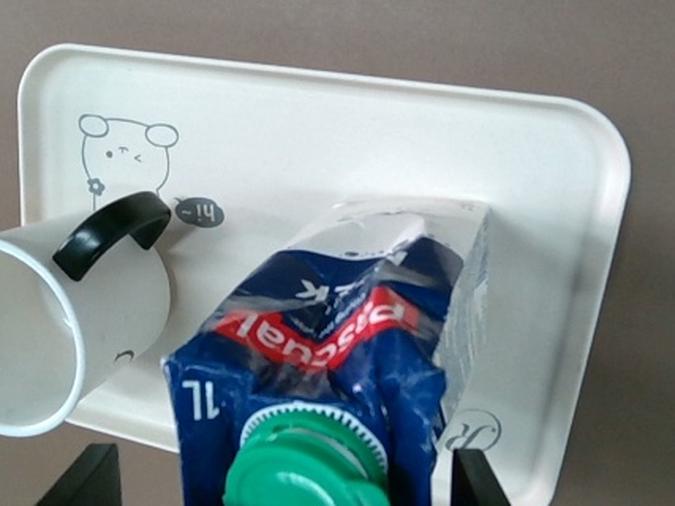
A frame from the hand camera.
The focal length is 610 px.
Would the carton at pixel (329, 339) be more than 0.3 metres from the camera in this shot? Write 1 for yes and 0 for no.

0

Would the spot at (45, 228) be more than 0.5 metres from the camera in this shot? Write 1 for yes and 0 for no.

0

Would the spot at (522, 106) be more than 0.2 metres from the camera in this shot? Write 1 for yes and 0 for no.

1

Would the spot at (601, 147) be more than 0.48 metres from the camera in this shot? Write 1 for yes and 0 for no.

0

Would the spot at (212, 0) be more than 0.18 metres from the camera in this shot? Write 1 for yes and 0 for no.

1

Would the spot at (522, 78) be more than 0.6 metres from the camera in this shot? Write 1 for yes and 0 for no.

0

